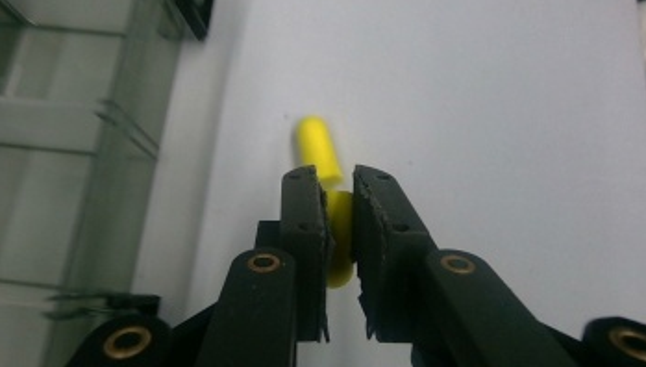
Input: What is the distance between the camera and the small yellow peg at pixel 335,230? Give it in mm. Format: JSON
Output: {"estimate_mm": 93}
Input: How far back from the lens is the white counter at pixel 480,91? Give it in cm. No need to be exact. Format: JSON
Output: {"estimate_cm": 15}
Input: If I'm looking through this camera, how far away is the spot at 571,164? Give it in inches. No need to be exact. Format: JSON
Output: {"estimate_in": 6}
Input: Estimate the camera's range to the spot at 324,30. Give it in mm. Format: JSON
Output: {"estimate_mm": 155}
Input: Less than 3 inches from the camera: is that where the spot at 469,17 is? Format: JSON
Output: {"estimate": false}
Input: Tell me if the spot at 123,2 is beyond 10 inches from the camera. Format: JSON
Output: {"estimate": false}
